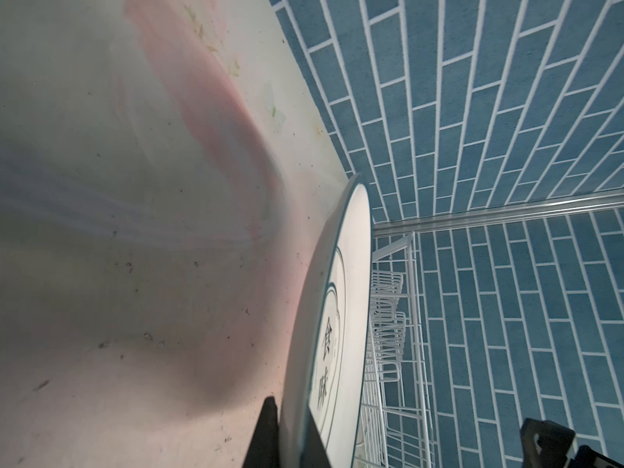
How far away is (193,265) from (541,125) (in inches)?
24.25

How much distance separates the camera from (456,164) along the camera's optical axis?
0.607 meters

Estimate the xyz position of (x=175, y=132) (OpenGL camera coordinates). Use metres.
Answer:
(-0.083, 0.057, -0.154)

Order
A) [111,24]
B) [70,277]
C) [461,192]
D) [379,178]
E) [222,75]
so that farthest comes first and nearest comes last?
[461,192]
[379,178]
[222,75]
[111,24]
[70,277]

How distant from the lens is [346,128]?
0.513 meters

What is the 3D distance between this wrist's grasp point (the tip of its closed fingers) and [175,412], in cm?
8.0

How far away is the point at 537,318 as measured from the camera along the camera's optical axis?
2.186ft

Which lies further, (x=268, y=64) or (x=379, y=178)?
(x=379, y=178)

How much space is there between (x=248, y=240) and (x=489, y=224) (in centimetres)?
77.5

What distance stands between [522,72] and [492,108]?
5.8cm

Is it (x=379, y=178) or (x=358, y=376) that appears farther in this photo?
(x=379, y=178)

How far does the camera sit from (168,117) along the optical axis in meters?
0.150

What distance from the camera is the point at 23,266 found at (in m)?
0.081

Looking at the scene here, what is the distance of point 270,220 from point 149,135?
0.423ft

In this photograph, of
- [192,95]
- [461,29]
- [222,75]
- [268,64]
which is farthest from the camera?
[461,29]

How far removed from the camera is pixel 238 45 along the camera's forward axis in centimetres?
23.3

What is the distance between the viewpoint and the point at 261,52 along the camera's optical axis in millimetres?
273

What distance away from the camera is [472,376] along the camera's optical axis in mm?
660

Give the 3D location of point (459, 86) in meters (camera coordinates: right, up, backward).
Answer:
(0.217, 0.206, -0.444)

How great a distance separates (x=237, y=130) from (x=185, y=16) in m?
0.071

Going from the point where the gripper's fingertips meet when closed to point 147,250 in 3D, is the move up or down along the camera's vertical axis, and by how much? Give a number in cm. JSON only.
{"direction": "up", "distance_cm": 5.0}

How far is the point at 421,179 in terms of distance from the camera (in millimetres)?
656

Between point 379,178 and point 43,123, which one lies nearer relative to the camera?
point 43,123

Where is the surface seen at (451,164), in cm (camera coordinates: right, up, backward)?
(29.0, 13.3, -60.7)

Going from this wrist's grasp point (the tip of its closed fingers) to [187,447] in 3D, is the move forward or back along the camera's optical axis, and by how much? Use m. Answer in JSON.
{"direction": "forward", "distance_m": 0.043}

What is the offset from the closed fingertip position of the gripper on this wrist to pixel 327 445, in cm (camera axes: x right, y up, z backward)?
(2.0, -5.7, -5.8)

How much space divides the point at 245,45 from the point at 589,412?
87.0 centimetres
